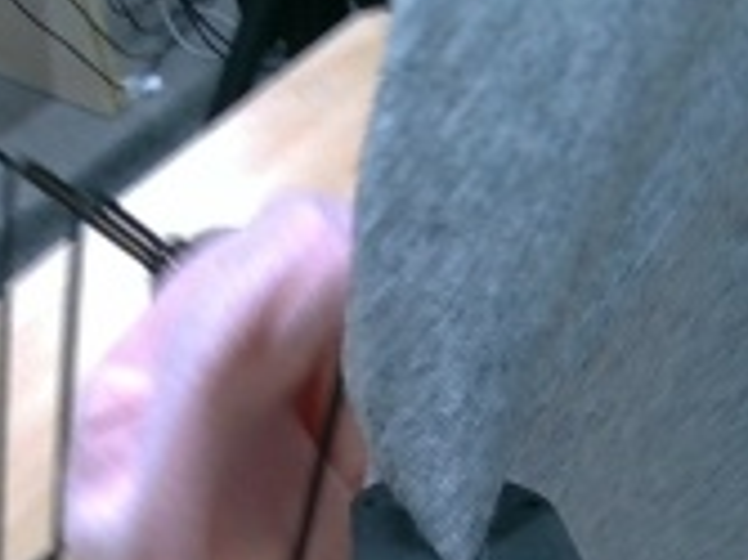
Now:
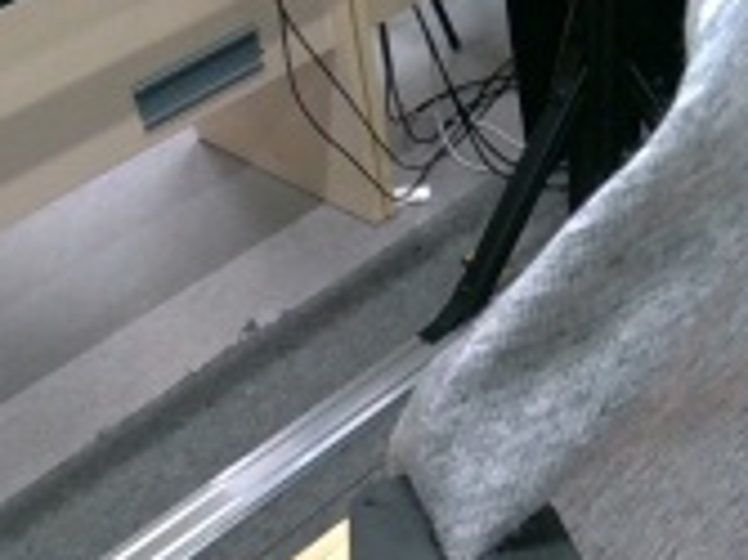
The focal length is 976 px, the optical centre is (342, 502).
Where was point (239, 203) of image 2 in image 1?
out of view
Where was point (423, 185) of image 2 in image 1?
[153, 76]
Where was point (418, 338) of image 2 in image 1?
hidden
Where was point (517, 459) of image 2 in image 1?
moved
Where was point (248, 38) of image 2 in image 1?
out of view
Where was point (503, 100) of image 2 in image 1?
out of view
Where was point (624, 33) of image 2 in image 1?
out of view
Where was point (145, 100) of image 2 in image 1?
out of view
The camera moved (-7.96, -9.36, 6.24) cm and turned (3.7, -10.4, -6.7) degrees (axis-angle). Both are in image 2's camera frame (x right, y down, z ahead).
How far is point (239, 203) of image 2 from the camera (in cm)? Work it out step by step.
Same point in image 1: out of view, so can't triangulate
Estimated depth ~ 181.5 cm
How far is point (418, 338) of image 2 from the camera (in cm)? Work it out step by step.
Same point in image 1: hidden, so can't triangulate
Estimated depth ~ 147.9 cm
